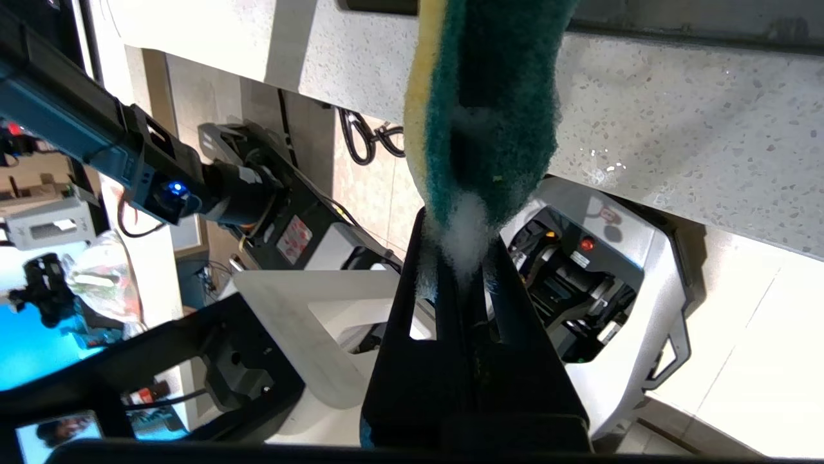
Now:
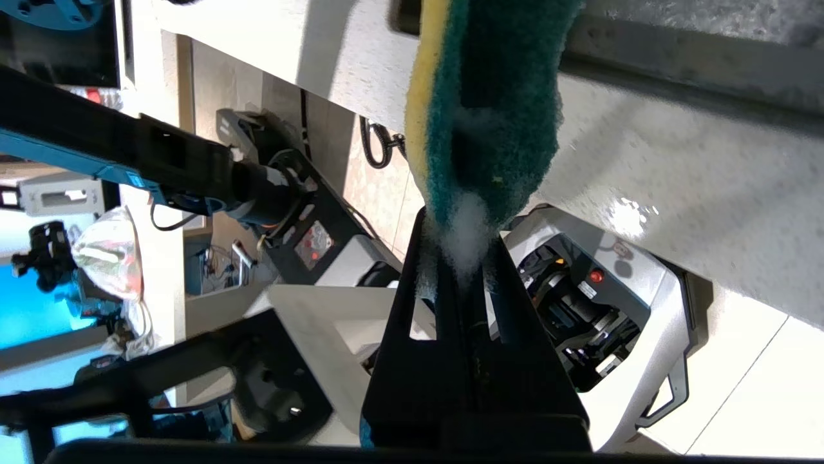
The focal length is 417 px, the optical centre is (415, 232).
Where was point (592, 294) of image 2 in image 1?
[585, 263]
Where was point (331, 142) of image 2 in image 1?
[315, 145]
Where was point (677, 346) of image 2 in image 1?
[674, 304]
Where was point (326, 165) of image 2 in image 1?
[312, 169]
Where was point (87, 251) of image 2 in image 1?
[81, 278]
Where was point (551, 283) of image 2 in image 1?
[544, 258]
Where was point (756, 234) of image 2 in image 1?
[710, 159]
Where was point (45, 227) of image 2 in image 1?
[38, 260]
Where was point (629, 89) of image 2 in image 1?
[572, 32]
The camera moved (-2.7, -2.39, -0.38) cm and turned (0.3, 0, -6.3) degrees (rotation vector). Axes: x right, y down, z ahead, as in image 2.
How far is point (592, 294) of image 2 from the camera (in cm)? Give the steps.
Same point in image 1: (585, 263)
Lens distortion: small
Without the rotation = (585, 263) rotated by (-0.3, 0, 6.3) degrees = (581, 284)
Parallax in x = 581 - 592 = -11 px
Pixels from centre = 581 - 415 = 166 px
Depth = (focal length × move right - pixels from centre × move ahead) / parallax = (417 × (-2.7) - 166 × (-0.38)) / (-11) = (-1125.9 - (-63.08)) / (-11) = -1062.82 / (-11) = 96.6 cm
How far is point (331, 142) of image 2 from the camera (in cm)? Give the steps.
Same point in image 1: (315, 145)
Lens distortion: small
Without the rotation = (315, 145) rotated by (-0.3, 0, 6.3) degrees = (325, 137)
Parallax in x = 325 - 331 = -6 px, too small to triangulate
Depth by eye ≈ 196.1 cm
